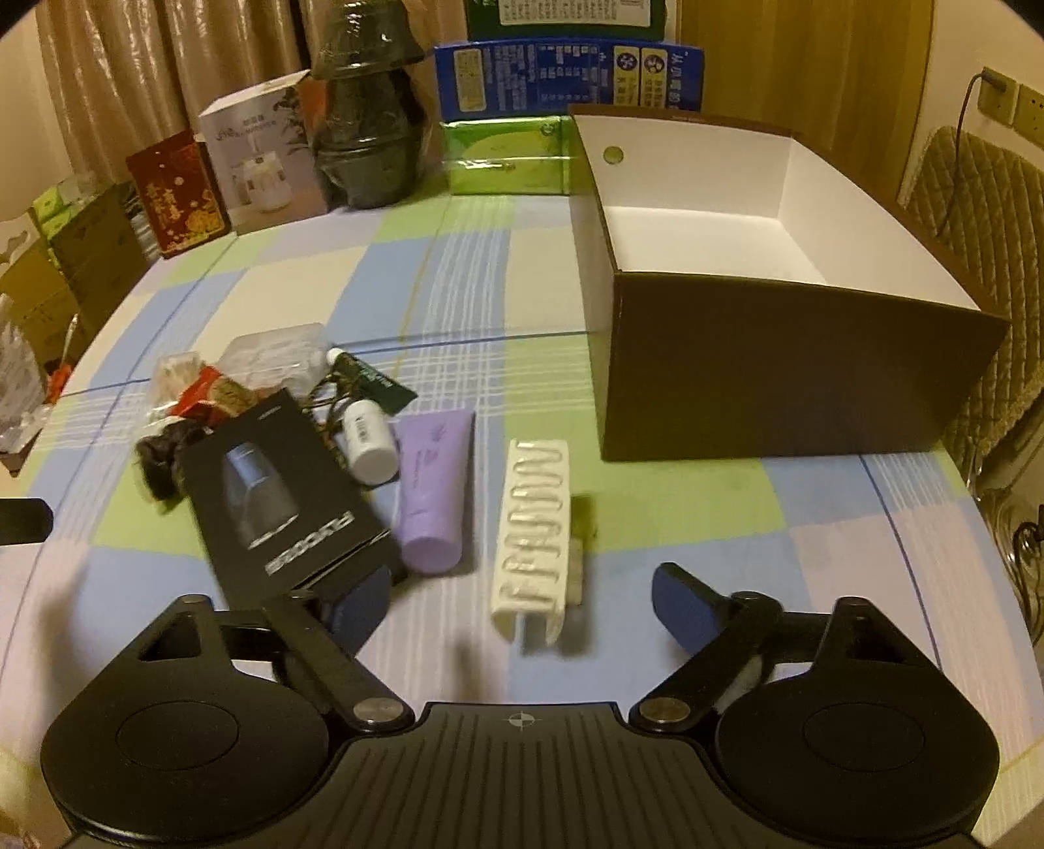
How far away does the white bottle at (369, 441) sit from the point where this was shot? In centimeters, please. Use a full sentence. The z-distance from the camera to the white bottle at (369, 441) is 24.8 centimeters.
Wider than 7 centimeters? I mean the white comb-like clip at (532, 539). No.
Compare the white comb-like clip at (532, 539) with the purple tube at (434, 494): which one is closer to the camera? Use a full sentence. Between the white comb-like clip at (532, 539) and the purple tube at (434, 494), the lens is nearest to the white comb-like clip.
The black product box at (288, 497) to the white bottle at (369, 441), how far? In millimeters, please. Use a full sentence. The direct distance between the black product box at (288, 497) and the white bottle at (369, 441) works out to 57 millimeters.
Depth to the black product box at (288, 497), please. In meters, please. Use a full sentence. Relative to the camera, the black product box at (288, 497) sits at a depth of 0.205 meters.
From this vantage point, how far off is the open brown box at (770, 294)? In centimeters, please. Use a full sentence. From the viewpoint of this photo, the open brown box at (770, 294) is 17.3 centimeters away.
